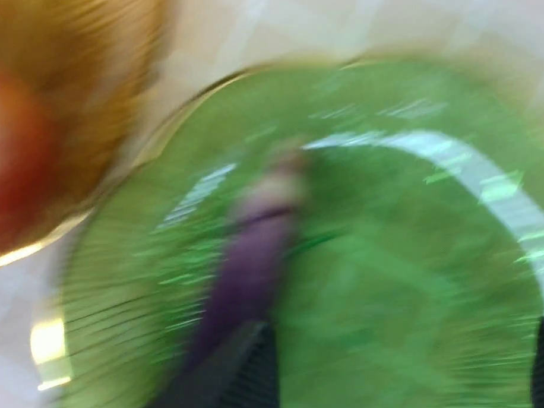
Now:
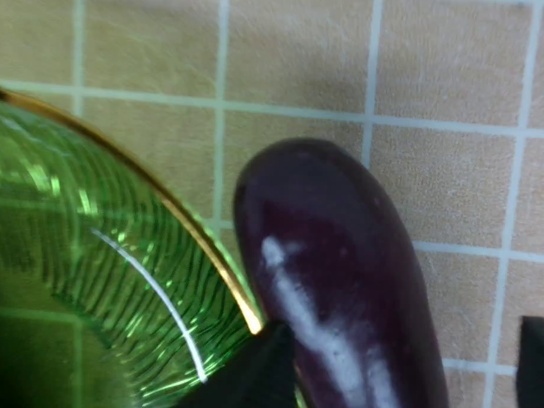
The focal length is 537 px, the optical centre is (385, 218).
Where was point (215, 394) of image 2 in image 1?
on the gripper
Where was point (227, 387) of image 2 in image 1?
on the gripper
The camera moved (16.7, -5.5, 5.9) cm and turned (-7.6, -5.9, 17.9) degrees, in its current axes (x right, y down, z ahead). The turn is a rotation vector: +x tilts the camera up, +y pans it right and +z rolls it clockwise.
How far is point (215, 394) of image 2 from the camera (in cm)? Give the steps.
Match in image 1: it moves with the camera, so can't triangulate
Depth ≈ 8.6 cm
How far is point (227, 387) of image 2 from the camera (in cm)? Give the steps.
Match in image 1: it moves with the camera, so can't triangulate
Depth ≈ 8.8 cm
